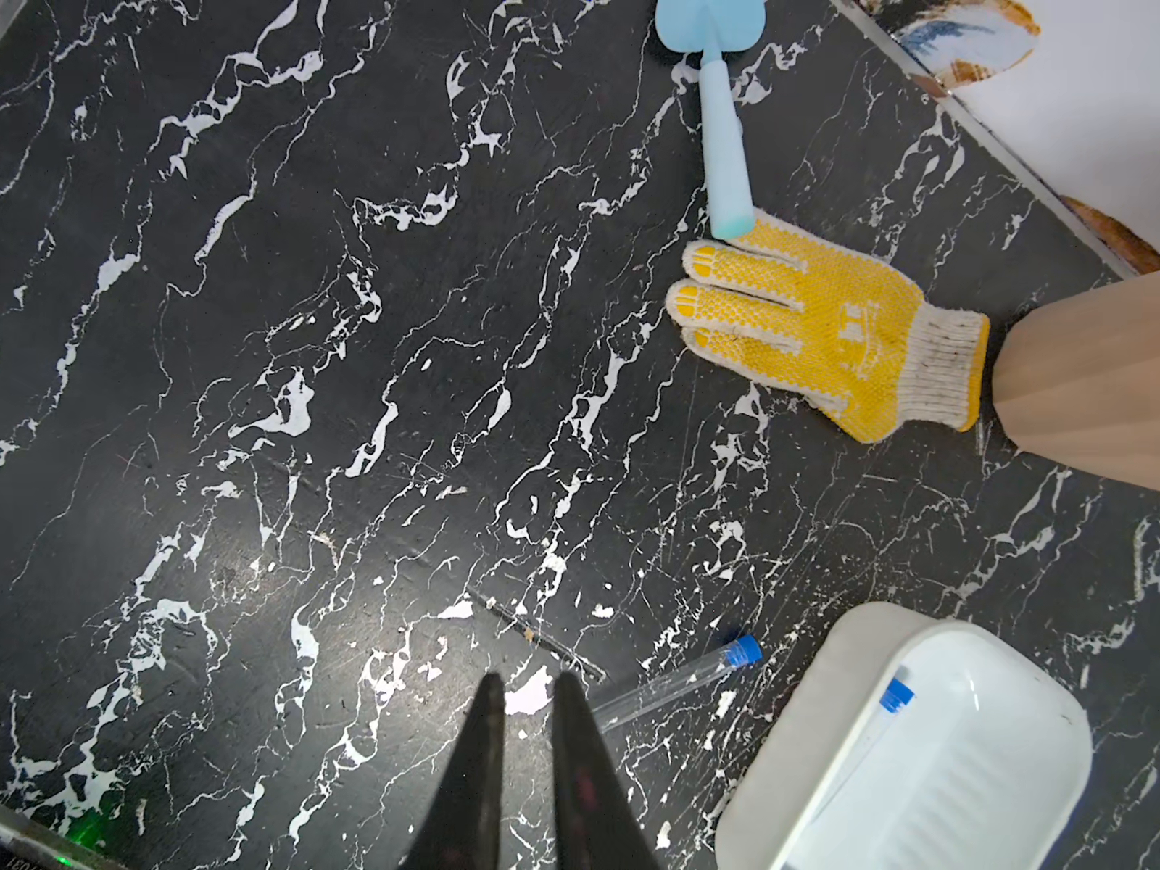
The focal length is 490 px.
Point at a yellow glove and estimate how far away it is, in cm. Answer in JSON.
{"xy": [829, 328], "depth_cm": 32.7}
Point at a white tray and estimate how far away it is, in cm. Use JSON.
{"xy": [964, 789], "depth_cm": 34.8}
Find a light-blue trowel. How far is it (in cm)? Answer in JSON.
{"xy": [713, 34], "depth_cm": 30.6}
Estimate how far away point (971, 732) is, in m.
0.36
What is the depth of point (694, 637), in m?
0.34
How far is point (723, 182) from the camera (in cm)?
29.9
